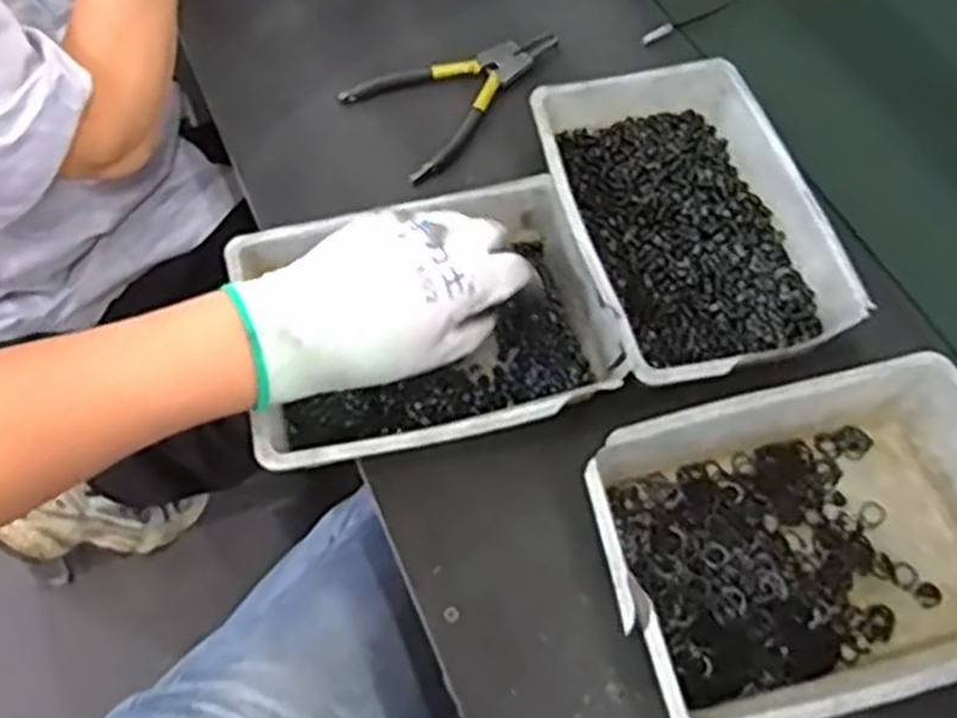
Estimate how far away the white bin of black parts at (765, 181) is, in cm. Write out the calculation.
Edges: (633, 72), (759, 364)
Physical size across the line of sight ≈ 19.6 cm
Apparent size = sqrt((759 - 633)^2 + (364 - 72)^2) = 318 px
Focal length ≈ 910 px
Distance = focal length * physical size / apparent size = 910 * 19.6 / 318 = 56.1 cm
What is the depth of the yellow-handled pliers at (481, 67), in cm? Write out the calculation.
Edges: (342, 104), (554, 35)
Physical size across the line of sight ≈ 16.0 cm
Apparent size = sqrt((554 - 342)^2 + (104 - 35)^2) = 223 px
Distance = focal length * physical size / apparent size = 910 * 16.0 / 223 = 65.3 cm
